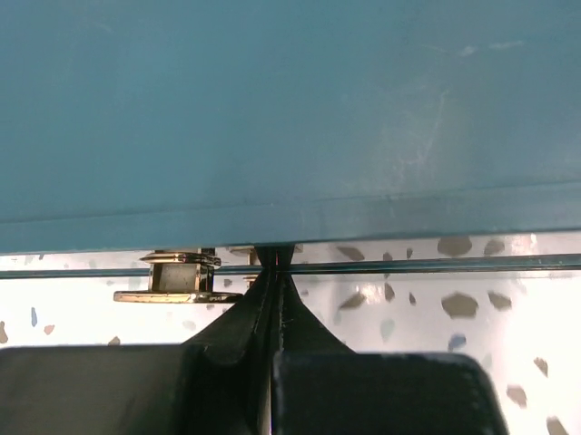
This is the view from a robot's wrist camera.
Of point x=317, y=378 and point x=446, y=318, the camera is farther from point x=446, y=318.
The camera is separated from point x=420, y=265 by 21 centimeters.
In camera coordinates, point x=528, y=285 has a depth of 19 centimeters.
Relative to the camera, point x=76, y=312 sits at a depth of 27 centimeters.
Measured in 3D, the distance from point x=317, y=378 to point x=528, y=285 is 21 centimeters.
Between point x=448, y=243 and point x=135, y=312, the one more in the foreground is point x=448, y=243.
